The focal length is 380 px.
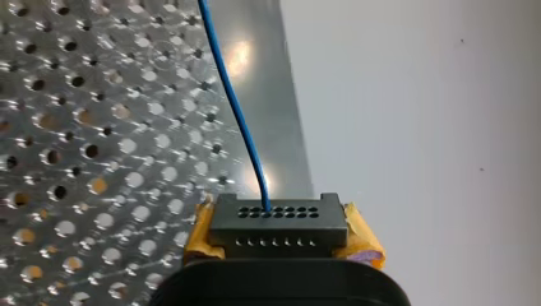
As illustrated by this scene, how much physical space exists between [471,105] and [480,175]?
0.224 ft

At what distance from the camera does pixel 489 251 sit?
37.6 centimetres

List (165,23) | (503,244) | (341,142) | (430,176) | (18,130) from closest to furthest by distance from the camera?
(18,130) → (165,23) → (341,142) → (430,176) → (503,244)

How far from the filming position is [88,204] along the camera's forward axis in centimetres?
21.5

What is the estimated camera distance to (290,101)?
0.259 metres

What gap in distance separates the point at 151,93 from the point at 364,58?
193 mm

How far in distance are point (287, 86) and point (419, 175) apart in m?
0.168

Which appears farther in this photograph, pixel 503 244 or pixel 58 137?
pixel 503 244

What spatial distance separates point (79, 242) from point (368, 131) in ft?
0.778

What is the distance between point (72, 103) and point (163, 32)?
6.7 centimetres

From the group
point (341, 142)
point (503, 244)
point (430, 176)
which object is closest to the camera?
point (341, 142)

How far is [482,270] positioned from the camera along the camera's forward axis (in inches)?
14.68

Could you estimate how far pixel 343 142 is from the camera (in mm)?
327

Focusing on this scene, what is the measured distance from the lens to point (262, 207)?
0.391 feet

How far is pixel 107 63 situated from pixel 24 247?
0.361 feet

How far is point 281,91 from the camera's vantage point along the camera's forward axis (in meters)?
0.257

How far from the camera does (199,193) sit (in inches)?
9.31

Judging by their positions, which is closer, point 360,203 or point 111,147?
point 111,147

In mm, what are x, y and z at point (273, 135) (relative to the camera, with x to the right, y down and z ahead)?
(1, -19, 254)

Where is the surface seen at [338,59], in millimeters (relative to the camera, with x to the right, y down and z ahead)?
(56, -89, 326)

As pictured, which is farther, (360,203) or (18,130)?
(360,203)

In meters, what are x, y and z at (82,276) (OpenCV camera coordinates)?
(-0.105, 0.062, 0.213)

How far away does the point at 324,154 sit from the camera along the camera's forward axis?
12.62 inches
